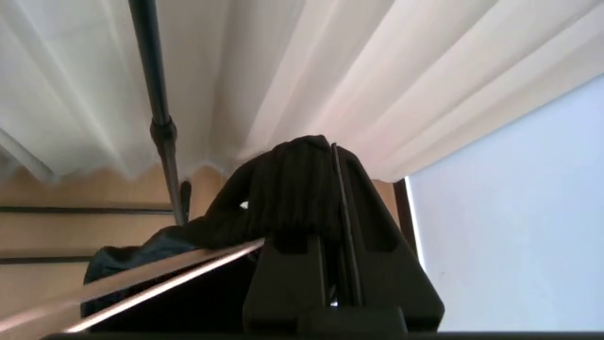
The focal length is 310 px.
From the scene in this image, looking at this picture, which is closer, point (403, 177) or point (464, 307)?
point (464, 307)

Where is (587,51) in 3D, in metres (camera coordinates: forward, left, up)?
(0.680, -0.637, 0.265)

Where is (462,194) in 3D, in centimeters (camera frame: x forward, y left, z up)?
(115.9, -60.9, -9.1)

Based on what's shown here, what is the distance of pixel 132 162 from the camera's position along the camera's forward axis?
42.88 inches

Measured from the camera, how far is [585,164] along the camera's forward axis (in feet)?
2.589

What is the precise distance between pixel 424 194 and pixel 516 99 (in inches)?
23.19

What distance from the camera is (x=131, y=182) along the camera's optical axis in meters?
1.165

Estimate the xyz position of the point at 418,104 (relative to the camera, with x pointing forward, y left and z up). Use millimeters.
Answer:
(858, -326, 184)

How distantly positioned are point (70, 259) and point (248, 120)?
77.2 cm

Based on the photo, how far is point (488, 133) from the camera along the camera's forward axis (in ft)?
3.405

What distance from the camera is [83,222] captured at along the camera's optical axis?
3.485 feet

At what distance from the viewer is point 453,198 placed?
120.3 cm

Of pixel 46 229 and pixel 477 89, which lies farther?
pixel 46 229

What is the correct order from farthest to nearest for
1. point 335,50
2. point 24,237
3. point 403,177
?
point 403,177, point 24,237, point 335,50

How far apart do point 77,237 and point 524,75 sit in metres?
1.431

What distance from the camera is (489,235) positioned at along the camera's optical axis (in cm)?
104.3

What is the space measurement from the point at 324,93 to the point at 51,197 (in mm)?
1019

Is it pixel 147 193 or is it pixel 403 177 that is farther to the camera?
pixel 403 177

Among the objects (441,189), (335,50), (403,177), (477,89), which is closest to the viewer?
(335,50)

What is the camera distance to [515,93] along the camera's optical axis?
0.832m

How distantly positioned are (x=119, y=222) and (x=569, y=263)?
140.4 cm

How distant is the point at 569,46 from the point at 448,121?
1.128 feet

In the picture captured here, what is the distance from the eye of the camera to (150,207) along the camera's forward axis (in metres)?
1.153
